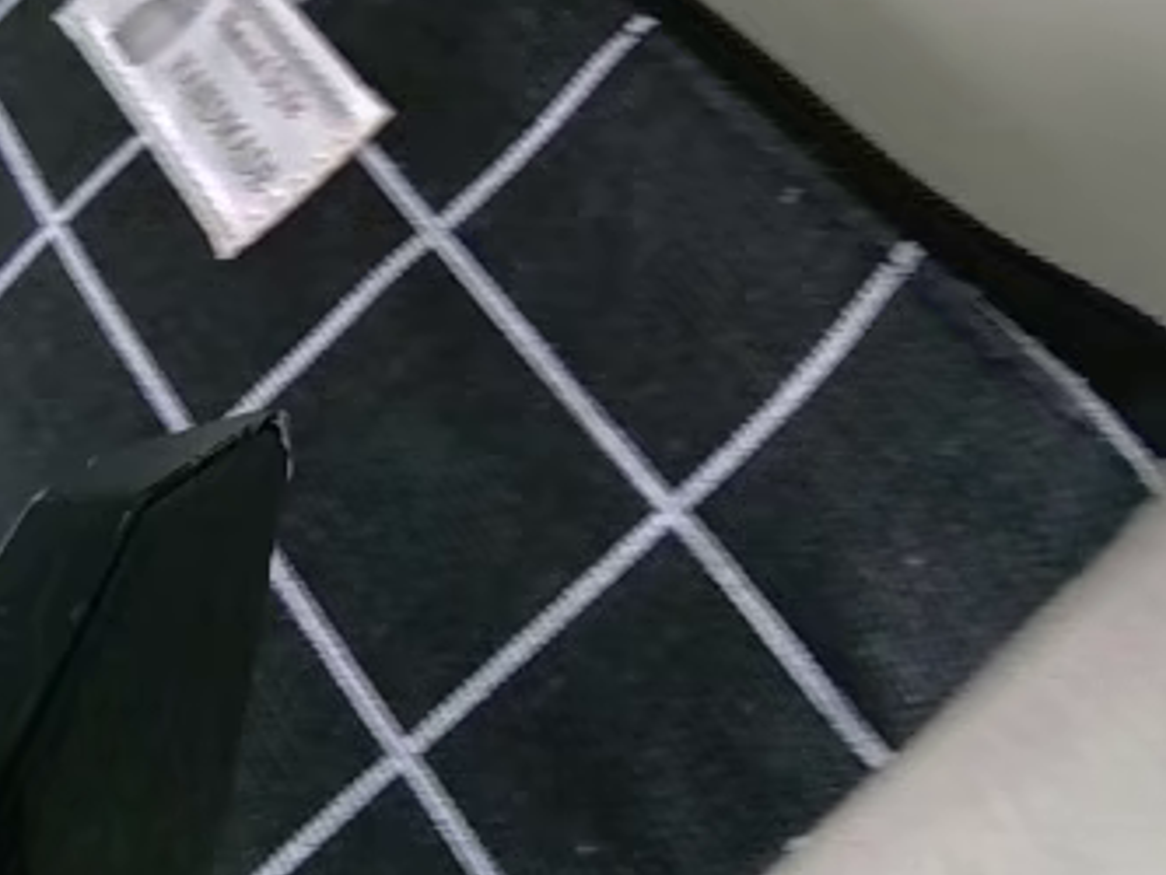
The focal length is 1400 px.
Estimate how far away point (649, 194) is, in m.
0.147
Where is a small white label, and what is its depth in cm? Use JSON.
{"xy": [225, 120], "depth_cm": 17.4}
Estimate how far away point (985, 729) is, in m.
0.132
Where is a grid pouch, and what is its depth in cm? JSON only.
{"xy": [390, 435], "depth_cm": 15.2}
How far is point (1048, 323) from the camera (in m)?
0.127
